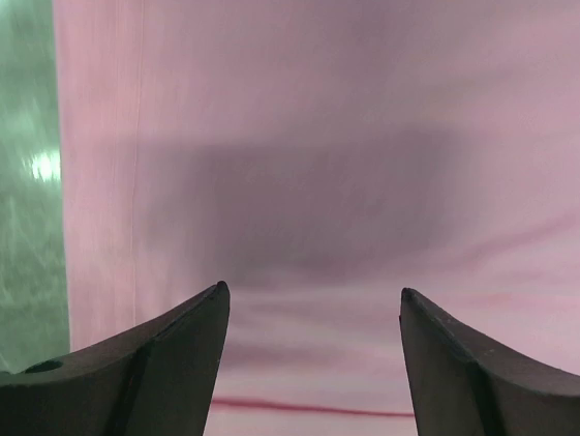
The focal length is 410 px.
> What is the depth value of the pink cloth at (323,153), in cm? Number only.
14.4
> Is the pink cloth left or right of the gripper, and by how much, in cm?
right: 0.3
